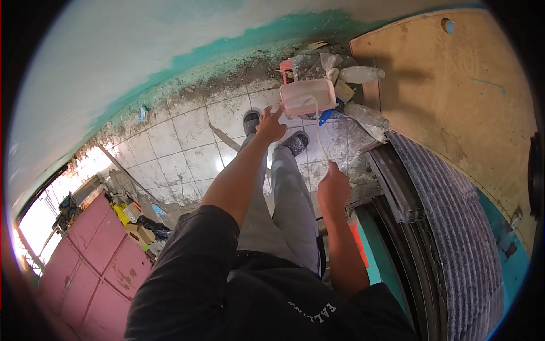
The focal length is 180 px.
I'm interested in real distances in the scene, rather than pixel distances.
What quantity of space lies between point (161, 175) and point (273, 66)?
1252 millimetres

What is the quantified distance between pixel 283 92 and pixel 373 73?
0.31 m

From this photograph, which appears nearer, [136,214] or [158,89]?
[158,89]

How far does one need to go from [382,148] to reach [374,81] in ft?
1.96

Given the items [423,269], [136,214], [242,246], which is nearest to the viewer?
[242,246]

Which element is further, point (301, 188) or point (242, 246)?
point (301, 188)

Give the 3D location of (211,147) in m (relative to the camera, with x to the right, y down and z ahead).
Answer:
(-0.460, -0.205, 1.184)

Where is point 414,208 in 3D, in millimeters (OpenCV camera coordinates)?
(801, 184, 758)

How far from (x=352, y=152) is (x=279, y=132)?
87.5 centimetres

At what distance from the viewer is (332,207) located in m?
0.38

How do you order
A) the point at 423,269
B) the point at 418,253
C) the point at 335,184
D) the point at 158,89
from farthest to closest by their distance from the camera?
the point at 158,89 > the point at 418,253 > the point at 423,269 > the point at 335,184

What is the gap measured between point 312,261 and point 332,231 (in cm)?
20.3

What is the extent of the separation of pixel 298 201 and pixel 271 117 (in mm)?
382

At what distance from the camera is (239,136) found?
114.3 cm

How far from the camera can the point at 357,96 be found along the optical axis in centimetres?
57.9

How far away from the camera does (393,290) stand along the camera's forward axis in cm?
72.3

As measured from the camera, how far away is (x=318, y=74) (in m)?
0.55

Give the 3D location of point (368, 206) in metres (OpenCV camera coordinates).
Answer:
(0.794, 0.262, 1.334)

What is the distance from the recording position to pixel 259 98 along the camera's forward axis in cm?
100.8

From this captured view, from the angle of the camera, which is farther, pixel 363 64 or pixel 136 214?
pixel 136 214

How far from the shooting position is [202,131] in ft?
3.68

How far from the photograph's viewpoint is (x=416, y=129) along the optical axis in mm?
517

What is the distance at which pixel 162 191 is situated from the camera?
4.546 feet
